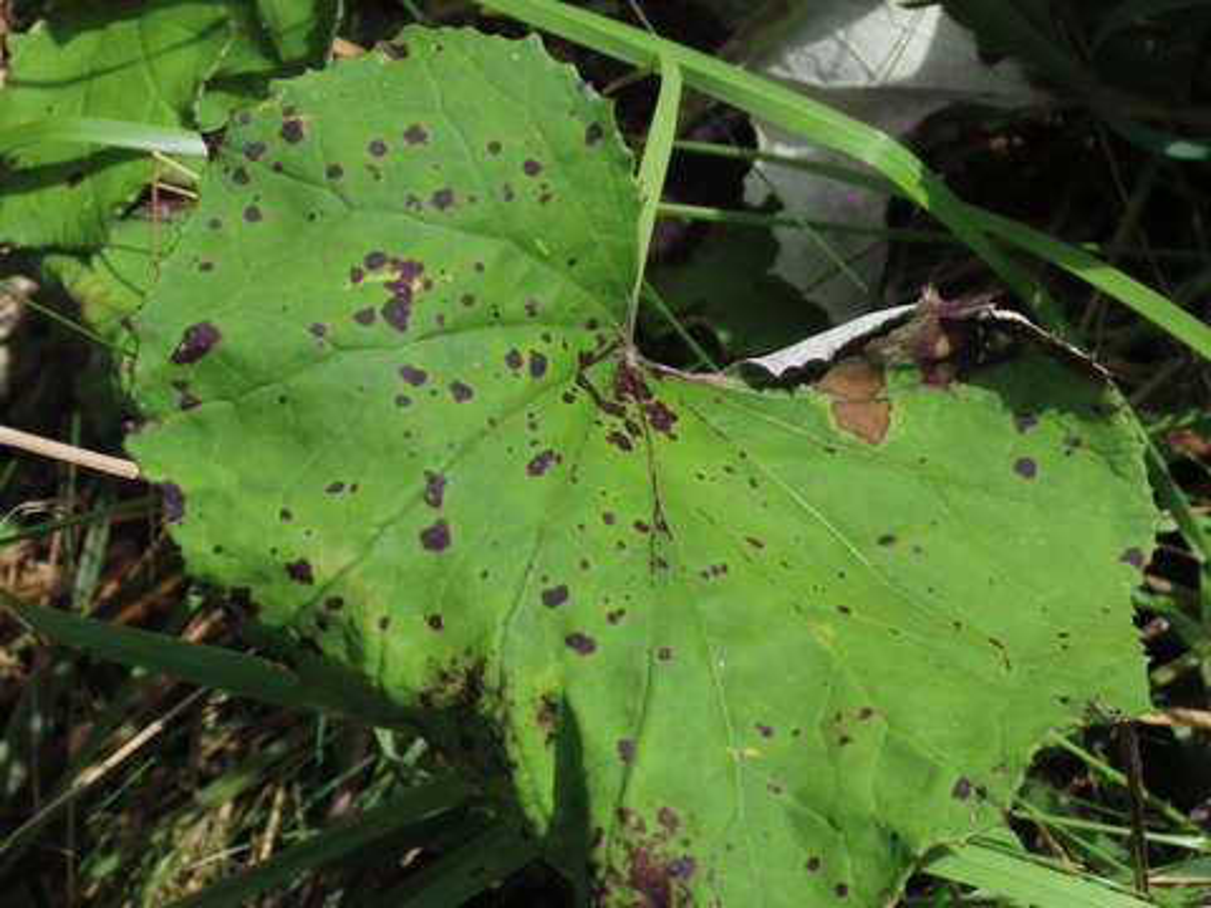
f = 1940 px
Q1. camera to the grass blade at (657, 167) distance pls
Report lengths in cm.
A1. 27.9 cm

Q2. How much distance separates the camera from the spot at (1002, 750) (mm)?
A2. 241 mm

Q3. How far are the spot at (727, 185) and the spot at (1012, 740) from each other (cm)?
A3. 11.9 cm

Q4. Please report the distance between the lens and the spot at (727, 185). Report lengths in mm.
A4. 324 mm

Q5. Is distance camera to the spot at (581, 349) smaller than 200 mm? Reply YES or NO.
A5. NO

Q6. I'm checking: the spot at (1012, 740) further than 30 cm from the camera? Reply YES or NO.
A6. NO

